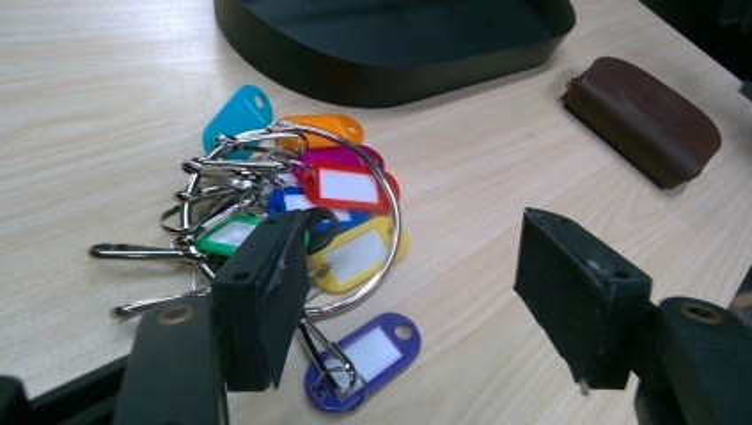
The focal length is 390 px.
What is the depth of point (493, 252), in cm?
18.9
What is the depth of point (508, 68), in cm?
27.6
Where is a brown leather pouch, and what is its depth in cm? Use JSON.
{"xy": [651, 124], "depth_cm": 26.0}
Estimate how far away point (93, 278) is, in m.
0.13
